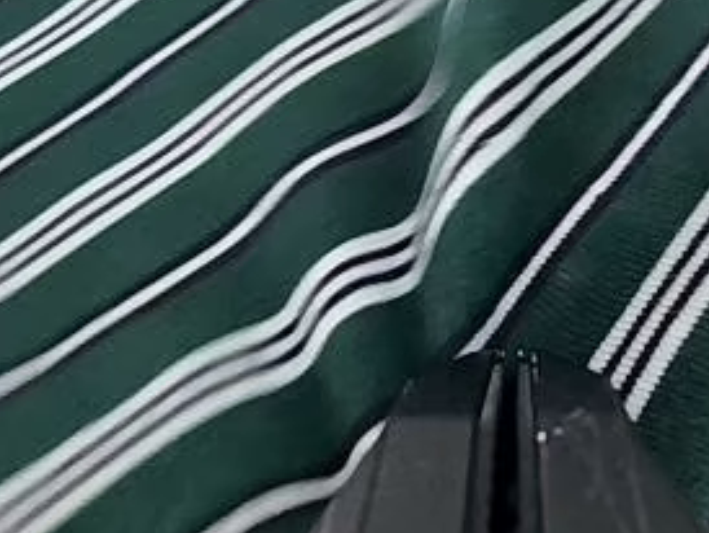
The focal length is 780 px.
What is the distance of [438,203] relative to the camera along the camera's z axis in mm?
106

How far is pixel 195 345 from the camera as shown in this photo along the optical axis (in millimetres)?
121

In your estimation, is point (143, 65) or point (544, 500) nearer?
point (544, 500)

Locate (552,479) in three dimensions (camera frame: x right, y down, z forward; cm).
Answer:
(1.6, 1.8, 6.2)

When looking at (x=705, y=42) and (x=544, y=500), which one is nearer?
(x=544, y=500)

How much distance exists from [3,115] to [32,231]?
2.6 centimetres

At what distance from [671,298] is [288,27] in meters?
0.08

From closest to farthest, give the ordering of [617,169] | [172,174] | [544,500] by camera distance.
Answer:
[544,500], [617,169], [172,174]

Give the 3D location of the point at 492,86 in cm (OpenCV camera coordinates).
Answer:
(1.9, -2.4, 10.7)

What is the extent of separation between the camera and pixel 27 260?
0.464 feet

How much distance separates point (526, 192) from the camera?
101 millimetres

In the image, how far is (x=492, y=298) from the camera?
99mm

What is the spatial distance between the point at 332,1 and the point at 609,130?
0.06m

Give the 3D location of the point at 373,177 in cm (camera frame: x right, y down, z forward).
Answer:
(0.3, -1.3, 11.9)

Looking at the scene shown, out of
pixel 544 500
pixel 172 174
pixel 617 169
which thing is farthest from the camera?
pixel 172 174

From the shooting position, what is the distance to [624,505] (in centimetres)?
5.9

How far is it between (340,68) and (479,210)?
0.132 feet

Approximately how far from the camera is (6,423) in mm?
127

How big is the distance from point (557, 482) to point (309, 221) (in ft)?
0.22

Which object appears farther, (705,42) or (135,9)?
(135,9)

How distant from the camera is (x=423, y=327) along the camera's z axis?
10.3 centimetres

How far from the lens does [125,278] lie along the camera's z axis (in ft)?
0.43
